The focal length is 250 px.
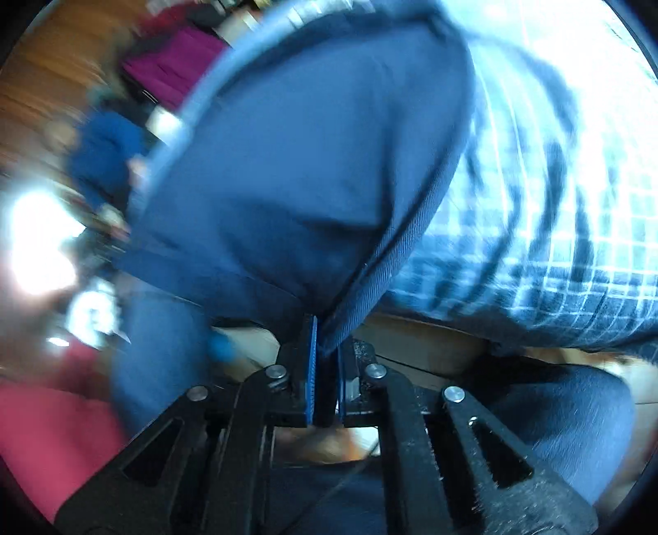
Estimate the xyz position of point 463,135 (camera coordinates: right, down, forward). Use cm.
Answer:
(7.1, -6.7, 10.3)

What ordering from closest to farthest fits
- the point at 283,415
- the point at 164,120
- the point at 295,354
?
the point at 283,415 < the point at 295,354 < the point at 164,120

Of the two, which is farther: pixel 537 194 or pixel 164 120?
pixel 164 120

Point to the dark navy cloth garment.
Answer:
[313, 173]

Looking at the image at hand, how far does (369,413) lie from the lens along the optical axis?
0.221ft

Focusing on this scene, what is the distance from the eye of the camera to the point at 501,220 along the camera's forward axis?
0.112m

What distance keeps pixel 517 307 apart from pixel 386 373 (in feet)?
0.330

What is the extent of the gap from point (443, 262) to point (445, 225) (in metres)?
0.022

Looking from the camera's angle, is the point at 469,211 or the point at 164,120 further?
the point at 164,120

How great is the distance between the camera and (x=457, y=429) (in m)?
0.052

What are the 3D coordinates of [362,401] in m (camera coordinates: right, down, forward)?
(0.012, 0.044, 0.072)

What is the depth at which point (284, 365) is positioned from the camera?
0.281 ft

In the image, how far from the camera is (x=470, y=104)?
0.108 meters

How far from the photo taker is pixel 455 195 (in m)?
0.126

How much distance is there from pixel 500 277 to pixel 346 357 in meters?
0.097

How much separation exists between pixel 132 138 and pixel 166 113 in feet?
0.714

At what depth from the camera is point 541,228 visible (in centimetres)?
9.6

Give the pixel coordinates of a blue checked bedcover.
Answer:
(555, 231)

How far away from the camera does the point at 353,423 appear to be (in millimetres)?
68
